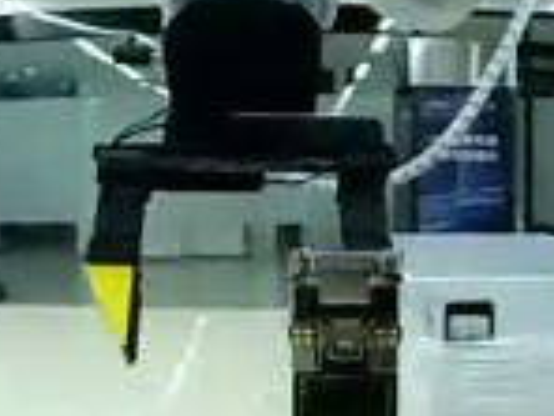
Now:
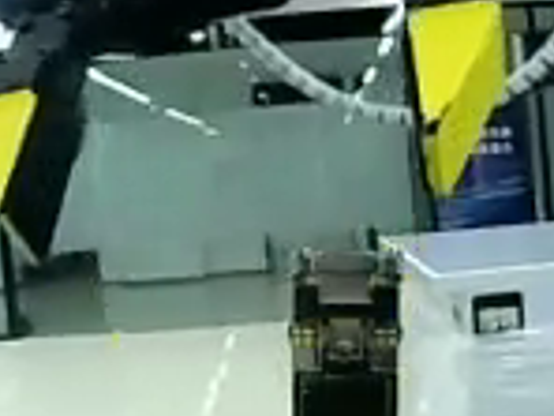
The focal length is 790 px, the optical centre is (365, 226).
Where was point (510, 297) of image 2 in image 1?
[482, 306]
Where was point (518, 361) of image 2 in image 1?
[485, 370]
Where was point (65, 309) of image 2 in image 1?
[41, 278]
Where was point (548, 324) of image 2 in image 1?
[518, 335]
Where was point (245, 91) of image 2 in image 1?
hidden
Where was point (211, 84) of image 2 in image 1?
hidden
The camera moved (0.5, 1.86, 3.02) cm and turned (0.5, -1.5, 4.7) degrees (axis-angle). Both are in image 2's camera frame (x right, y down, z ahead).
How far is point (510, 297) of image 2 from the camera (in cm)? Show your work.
Same point in image 1: (482, 306)
Lens distortion: small
With the camera's turn undone = (482, 306) rotated by (-0.5, 1.5, -4.7) degrees = (510, 303)
Parallax in y = 303 - 297 = 6 px, too small to triangulate
Estimated depth ≈ 236.0 cm
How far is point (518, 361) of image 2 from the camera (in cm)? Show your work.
Same point in image 1: (485, 370)
Lens distortion: small
With the camera's turn undone = (485, 370) rotated by (-0.5, 1.5, -4.7) degrees = (518, 367)
Parallax in y = 367 - 361 = 6 px, too small to triangulate
Estimated depth ≈ 234.6 cm
